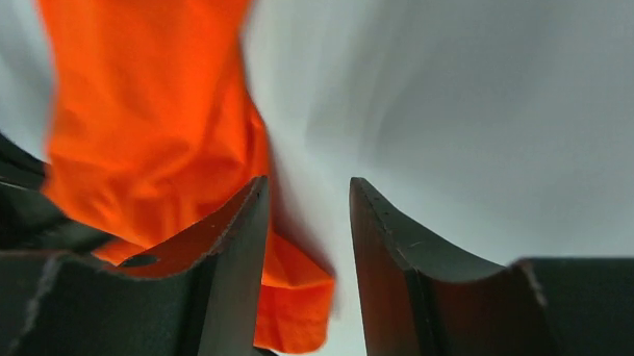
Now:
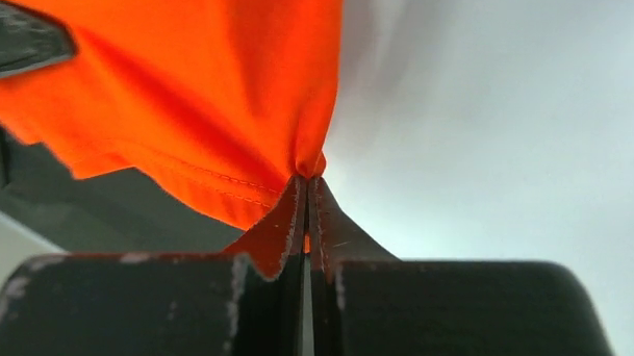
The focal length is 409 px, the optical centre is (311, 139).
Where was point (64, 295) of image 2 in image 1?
on the gripper
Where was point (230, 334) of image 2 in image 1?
on the gripper
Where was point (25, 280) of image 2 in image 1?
on the gripper
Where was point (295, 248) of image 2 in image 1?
on the gripper
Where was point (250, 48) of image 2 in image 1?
hidden
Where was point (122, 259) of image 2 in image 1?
on the gripper
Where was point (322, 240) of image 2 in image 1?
on the gripper
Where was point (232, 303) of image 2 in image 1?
on the gripper
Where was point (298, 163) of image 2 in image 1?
moved
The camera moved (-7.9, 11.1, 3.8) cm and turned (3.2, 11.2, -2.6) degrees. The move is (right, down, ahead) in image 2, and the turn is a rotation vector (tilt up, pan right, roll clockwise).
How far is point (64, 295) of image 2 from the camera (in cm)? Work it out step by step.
Match in image 1: it moves with the camera, so can't triangulate
Depth by eye ≈ 3.3 cm
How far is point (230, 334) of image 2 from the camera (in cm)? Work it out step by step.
Match in image 1: it moves with the camera, so can't triangulate
Depth by eye ≈ 3.2 cm
